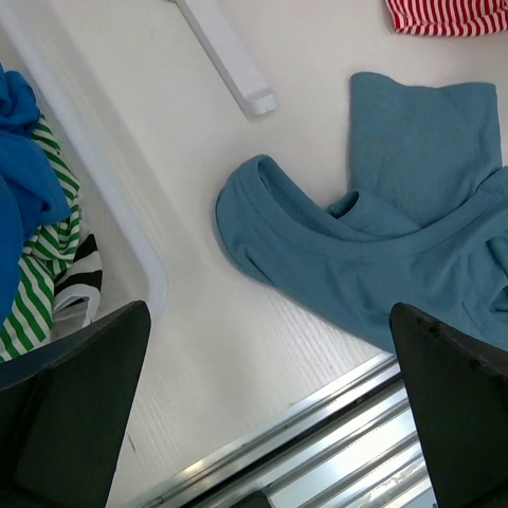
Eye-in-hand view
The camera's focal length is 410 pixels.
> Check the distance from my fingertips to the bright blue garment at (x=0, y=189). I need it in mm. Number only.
196
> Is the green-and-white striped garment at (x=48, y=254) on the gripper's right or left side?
left
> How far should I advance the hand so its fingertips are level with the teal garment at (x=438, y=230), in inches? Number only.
7.5
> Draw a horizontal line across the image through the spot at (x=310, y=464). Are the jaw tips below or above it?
above
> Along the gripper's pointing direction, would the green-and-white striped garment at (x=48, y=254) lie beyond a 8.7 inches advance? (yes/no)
no
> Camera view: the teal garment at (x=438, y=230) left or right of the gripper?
right
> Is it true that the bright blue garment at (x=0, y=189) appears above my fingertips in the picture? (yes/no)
yes
